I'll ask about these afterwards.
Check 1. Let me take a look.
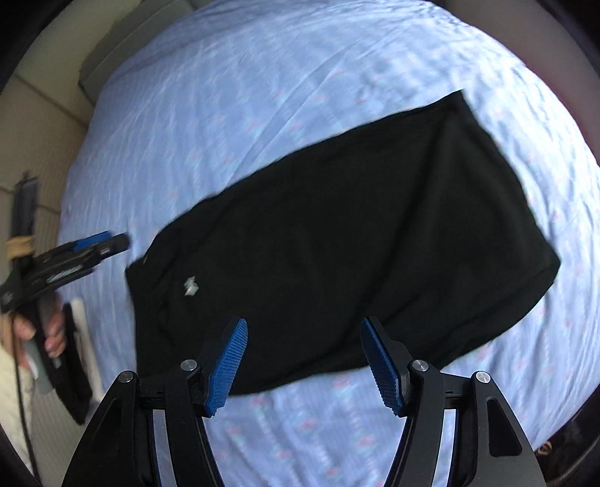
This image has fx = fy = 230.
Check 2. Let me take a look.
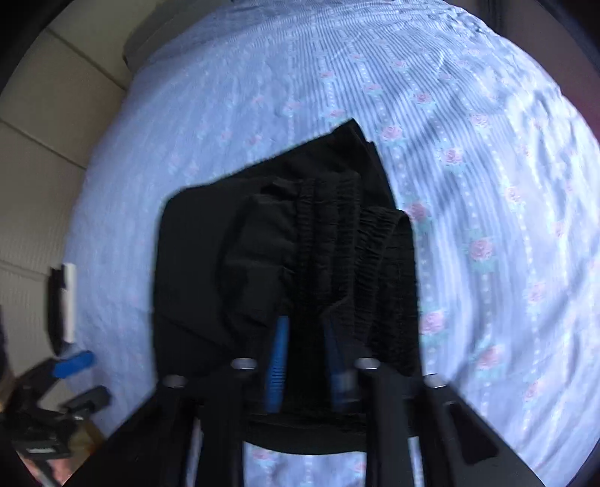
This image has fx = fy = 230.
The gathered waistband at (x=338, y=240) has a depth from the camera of 14.7 centimeters.
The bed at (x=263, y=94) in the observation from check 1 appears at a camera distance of 30.4 centimeters.
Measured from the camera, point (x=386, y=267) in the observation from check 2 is 14.5 centimeters away.
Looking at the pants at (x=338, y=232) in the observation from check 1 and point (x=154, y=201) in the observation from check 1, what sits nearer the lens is the pants at (x=338, y=232) in the observation from check 1.
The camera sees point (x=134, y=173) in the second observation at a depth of 36.1 centimeters.
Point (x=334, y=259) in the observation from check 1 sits 22.6 centimeters from the camera.
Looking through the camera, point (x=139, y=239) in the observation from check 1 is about 31.0 centimeters away.
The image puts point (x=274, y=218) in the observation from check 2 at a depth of 16.9 centimeters.
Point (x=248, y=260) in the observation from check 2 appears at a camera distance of 17.2 centimeters.
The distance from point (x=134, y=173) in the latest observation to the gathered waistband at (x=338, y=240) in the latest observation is 46.2 centimeters.
